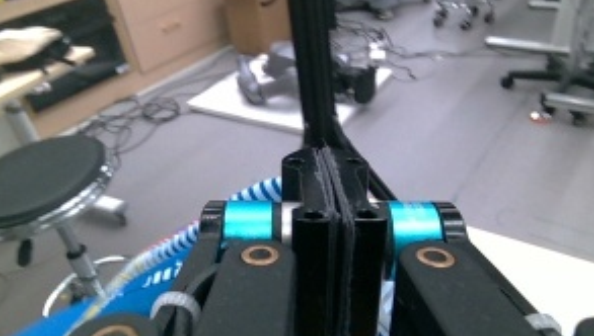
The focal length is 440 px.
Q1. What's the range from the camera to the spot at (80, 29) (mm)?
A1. ~2265 mm

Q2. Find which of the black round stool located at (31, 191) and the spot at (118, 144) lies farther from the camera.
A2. the spot at (118, 144)

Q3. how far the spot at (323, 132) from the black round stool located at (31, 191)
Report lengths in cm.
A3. ~78 cm

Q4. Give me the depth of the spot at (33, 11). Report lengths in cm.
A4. ~207 cm

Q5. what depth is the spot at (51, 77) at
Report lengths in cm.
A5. ~122 cm

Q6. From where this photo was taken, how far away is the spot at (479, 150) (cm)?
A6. ~172 cm

